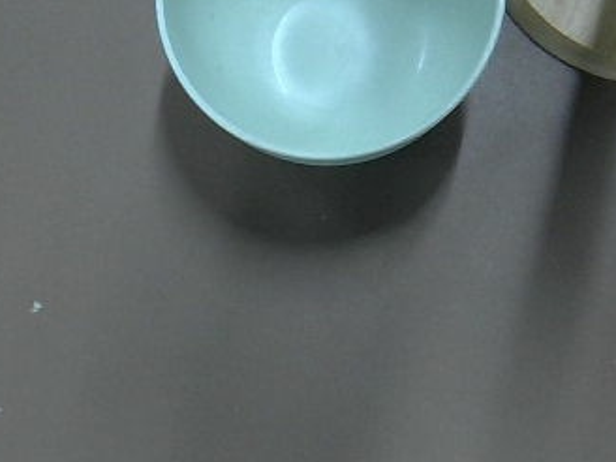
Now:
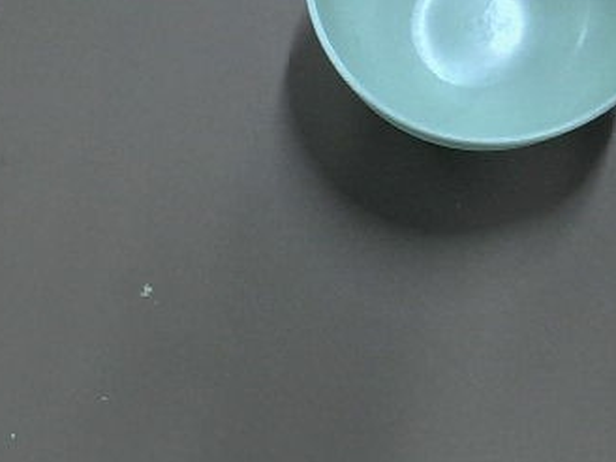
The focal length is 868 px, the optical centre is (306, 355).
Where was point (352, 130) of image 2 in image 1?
[223, 152]
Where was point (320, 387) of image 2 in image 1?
[200, 391]
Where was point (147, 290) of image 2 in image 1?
[37, 306]
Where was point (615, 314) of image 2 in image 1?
[469, 312]
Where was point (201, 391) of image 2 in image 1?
[90, 399]
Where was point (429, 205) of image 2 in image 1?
[295, 218]
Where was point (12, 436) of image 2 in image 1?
out of view
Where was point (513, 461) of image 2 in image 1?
[381, 452]
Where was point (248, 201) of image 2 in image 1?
[129, 221]
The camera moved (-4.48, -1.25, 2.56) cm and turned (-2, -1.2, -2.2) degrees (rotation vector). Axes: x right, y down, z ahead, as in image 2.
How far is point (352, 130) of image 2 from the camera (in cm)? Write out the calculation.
Match in image 1: (223, 152)
Lens distortion: small
Corrected for the turn = (223, 152) rotated by (2, 1.2, 2.2) degrees = (249, 117)
Parallax in x = 249 - 352 = -103 px
Pixels from centre = 249 - 306 = -57 px
Depth = (focal length · move right - pixels from centre · move ahead) / parallax = (868 · (-4.48) - (-57) · 2.56) / (-103) = (-3888.64 - (-145.92)) / (-103) = -3742.72 / (-103) = 36.3 cm
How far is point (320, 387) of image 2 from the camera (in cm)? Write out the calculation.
Match in image 1: (200, 391)
Lens distortion: small
Corrected for the turn = (200, 391) rotated by (2, 1.2, 2.2) degrees = (218, 357)
Parallax in x = 218 - 320 = -102 px
Pixels from centre = 218 - 306 = -88 px
Depth = (focal length · move right - pixels from centre · move ahead) / parallax = (868 · (-4.48) - (-88) · 2.56) / (-102) = (-3888.64 - (-225.28)) / (-102) = -3663.36 / (-102) = 35.9 cm
